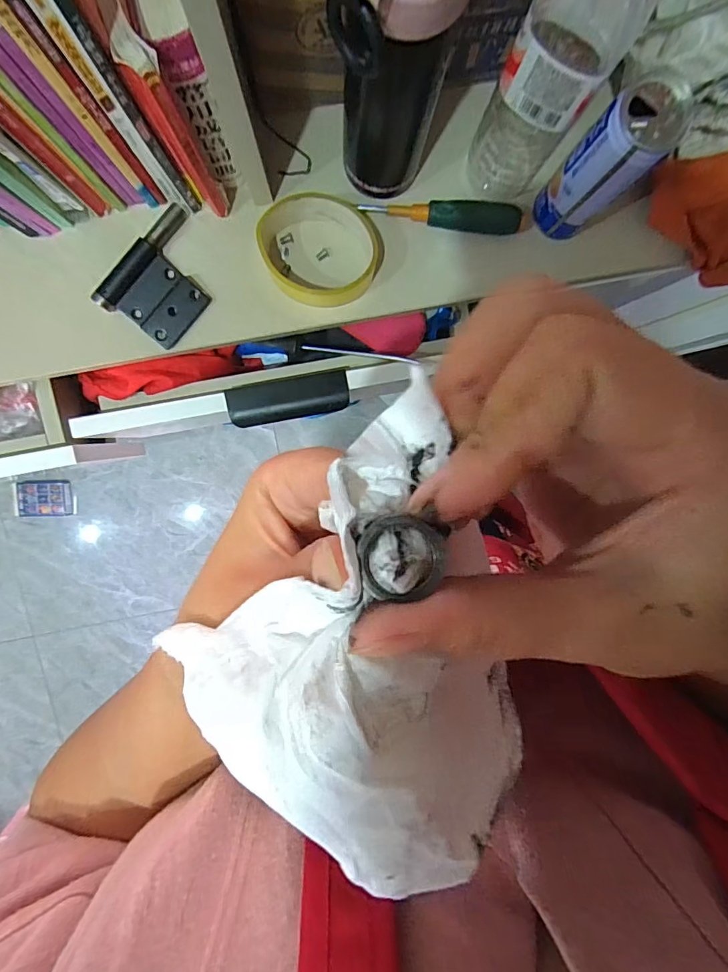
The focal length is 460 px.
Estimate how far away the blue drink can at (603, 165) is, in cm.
36.4
